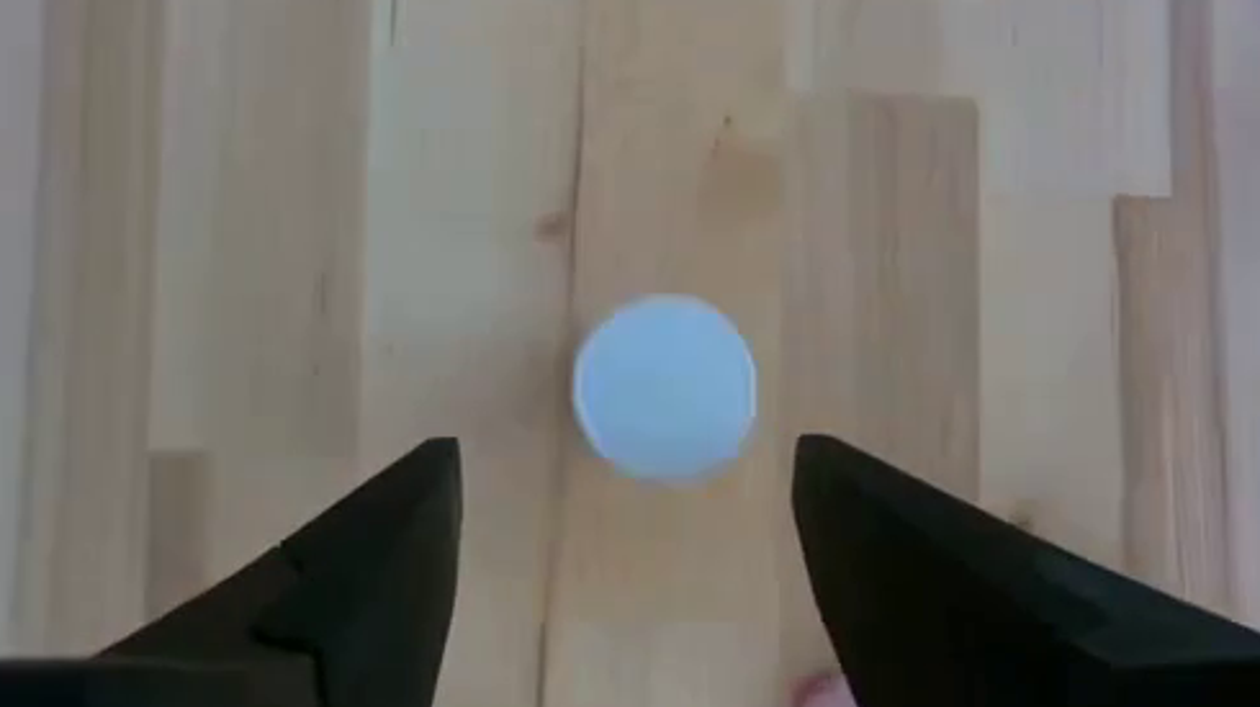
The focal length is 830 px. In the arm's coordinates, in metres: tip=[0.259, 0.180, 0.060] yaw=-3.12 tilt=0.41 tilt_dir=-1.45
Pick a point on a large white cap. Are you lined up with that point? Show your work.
Large white cap: at (662, 368)
Where the gripper would land: (652, 479)
Error right in the picture ≈ 0.001 m
Error up in the picture ≈ 0.015 m
Picture right, in the arm's axes = (cos(yaw), sin(yaw)) = (cos(-3.12), sin(-3.12)) = (-1.000, -0.022)
Picture up, in the arm's axes = (-sin(yaw), cos(yaw)) = (0.022, -1.000)
Move = error right * picture right + error up * picture up = 0.001 * (-1.000, -0.022) + 0.015 * (0.022, -1.000) = (-0.001, -0.015) m
Goal = tip + move = (0.259, 0.180) + (-0.001, -0.015) = (0.258, 0.165) m
Distance to move = sqrt((-0.001)^2 + (-0.015)^2) = 0.015 m
Lined up (within 0.02 m)? 0.015 < 0.02, so yes
